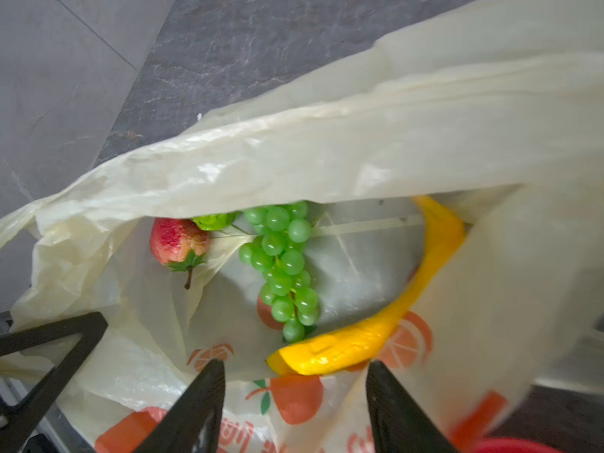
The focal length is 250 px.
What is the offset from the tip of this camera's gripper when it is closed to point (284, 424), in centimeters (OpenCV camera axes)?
(-0.8, 6.8, 6.8)

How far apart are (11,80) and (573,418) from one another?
0.644 metres

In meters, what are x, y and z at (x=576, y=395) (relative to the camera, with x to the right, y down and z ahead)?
(0.174, 0.100, 0.165)

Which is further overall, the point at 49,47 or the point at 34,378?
the point at 49,47

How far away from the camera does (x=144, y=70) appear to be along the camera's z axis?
369 mm

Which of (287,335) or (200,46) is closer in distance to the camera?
(287,335)

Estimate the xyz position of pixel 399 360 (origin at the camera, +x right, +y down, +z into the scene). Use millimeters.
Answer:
(56, 72, 147)

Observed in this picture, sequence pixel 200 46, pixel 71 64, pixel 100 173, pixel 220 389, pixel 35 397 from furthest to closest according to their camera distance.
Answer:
pixel 71 64 → pixel 200 46 → pixel 35 397 → pixel 100 173 → pixel 220 389

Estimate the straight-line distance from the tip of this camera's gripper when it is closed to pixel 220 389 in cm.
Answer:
2.6

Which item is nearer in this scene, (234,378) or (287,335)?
(234,378)

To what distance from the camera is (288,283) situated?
0.202m

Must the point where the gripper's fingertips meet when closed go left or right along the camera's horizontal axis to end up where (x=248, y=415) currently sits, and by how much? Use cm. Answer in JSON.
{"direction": "left", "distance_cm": 3.3}

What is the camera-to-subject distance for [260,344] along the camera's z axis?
0.224 m

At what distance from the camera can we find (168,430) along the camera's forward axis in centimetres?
6.2

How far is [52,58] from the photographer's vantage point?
1.146ft

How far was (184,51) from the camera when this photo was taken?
0.349 m

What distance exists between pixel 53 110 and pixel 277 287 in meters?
0.441

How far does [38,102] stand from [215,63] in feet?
0.875

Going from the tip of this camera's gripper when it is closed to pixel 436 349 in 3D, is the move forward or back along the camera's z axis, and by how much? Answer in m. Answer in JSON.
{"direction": "forward", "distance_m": 0.048}

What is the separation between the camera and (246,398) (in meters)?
0.173

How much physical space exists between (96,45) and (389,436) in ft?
1.846

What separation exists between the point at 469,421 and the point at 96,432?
0.216 metres

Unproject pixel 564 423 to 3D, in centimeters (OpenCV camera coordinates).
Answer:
(16.7, 11.7, 16.5)

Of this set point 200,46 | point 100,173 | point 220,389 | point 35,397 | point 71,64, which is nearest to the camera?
point 220,389

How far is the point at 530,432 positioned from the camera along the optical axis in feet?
0.553

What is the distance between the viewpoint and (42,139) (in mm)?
370

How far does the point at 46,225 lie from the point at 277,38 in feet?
0.941
